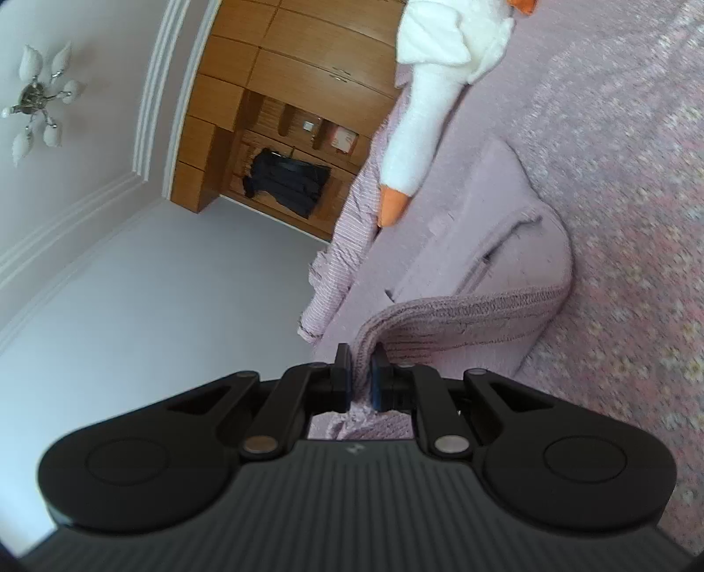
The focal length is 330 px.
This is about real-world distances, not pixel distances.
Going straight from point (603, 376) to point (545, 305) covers 0.053 m.
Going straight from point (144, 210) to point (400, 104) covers 3.315 m.
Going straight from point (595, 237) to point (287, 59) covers 2.953 m.
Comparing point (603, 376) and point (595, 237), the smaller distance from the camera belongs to point (603, 376).
